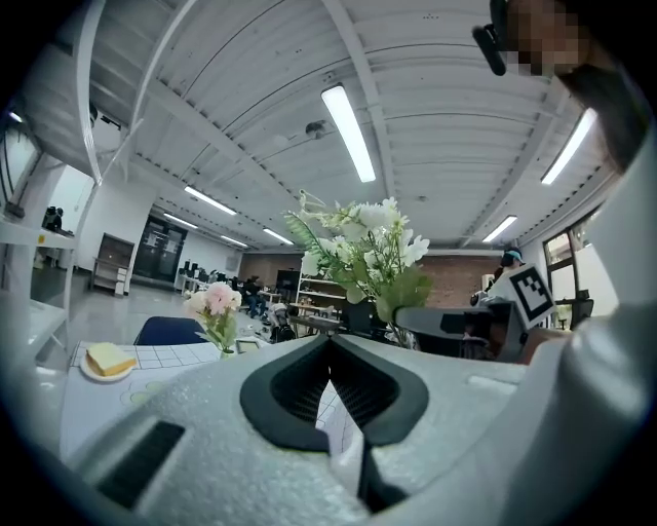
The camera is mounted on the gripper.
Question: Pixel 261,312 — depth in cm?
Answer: 427 centimeters

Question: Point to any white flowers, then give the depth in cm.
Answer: 369,248, 23 centimeters

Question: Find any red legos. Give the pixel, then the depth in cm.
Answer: red legos not visible

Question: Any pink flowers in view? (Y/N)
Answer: Y

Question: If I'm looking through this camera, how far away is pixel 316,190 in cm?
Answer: 285 centimeters

